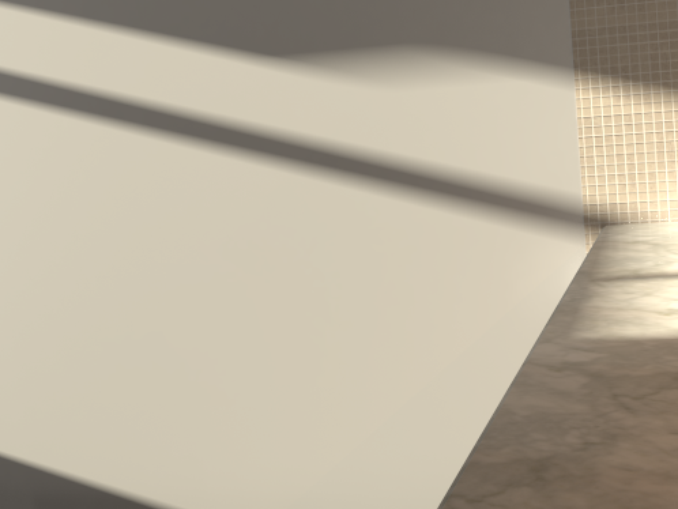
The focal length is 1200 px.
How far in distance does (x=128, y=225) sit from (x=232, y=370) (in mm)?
687

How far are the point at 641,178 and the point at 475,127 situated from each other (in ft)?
1.95

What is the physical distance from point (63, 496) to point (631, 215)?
8.22 ft

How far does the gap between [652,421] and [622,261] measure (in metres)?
1.56

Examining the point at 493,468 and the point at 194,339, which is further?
the point at 194,339

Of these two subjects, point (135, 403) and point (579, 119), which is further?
point (135, 403)

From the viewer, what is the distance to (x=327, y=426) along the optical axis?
14.8 feet

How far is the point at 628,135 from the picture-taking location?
4.05m

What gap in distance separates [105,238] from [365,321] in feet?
3.54

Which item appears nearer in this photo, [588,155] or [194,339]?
[588,155]

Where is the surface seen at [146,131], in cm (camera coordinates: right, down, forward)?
(-73, -47, 455)

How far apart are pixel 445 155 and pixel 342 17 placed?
62 cm

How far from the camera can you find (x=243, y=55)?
14.4 ft

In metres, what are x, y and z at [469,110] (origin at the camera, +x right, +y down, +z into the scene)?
(0.46, -0.50, 4.19)

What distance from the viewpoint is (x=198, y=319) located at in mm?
4607

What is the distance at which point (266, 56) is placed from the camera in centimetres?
437

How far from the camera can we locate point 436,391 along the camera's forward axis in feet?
14.4

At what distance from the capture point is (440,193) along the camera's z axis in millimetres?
4264

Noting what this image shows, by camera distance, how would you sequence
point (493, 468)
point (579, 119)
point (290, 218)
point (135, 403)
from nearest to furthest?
point (493, 468), point (579, 119), point (290, 218), point (135, 403)

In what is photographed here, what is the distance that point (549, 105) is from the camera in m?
4.11

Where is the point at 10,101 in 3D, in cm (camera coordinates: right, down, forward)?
(-129, -60, 470)

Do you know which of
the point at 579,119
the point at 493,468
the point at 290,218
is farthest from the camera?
the point at 290,218

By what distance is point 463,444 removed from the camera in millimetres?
4377
